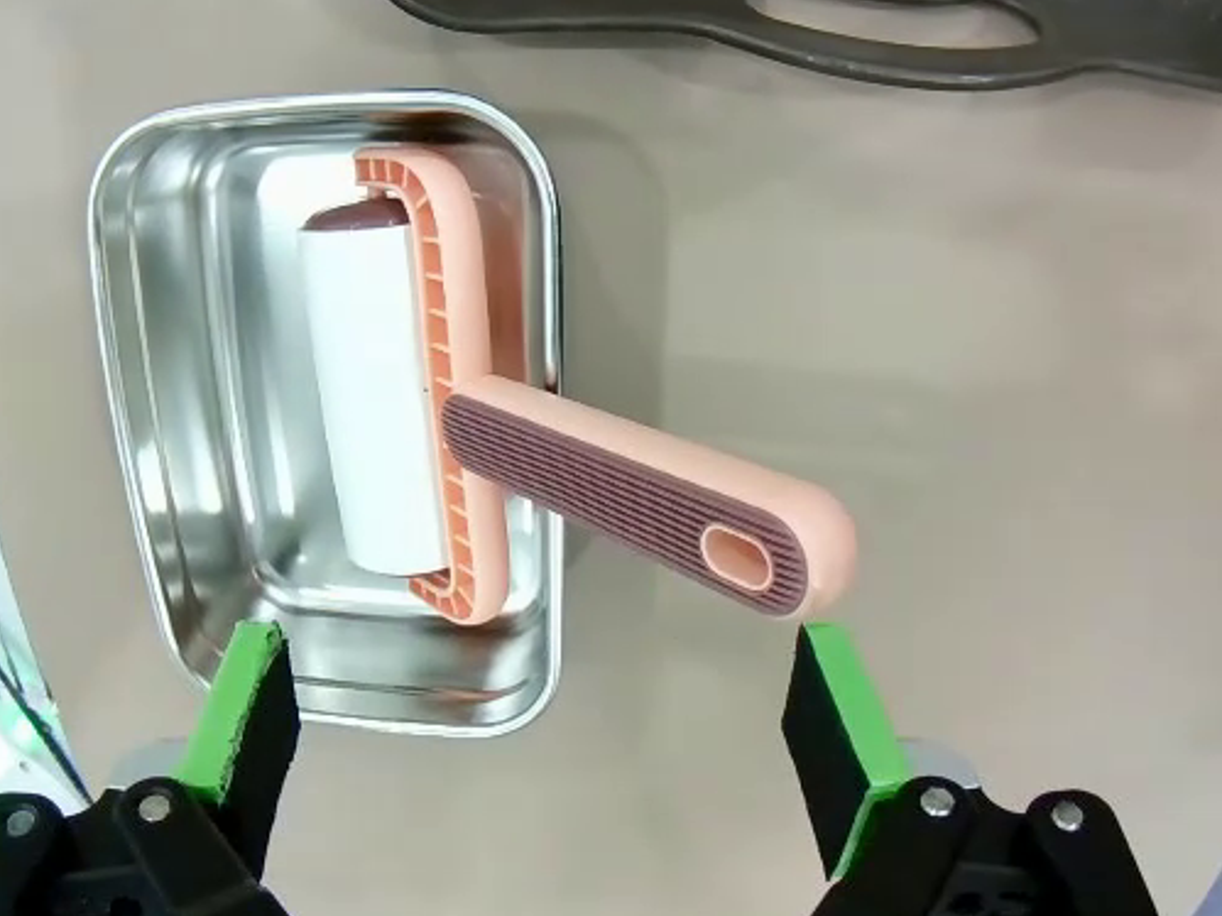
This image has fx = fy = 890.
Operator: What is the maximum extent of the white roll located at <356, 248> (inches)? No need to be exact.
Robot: close to 4 in
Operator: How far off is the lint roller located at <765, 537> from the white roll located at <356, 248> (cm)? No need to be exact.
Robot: I'd say 13 cm.
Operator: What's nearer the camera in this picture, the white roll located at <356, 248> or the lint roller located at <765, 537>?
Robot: The lint roller is closer.
